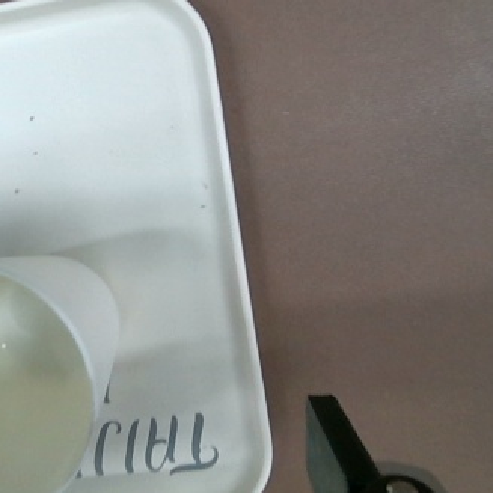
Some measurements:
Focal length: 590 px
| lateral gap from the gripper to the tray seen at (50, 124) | 1.5 inches left |
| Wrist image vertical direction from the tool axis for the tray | Up |
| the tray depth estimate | 9.5 inches |
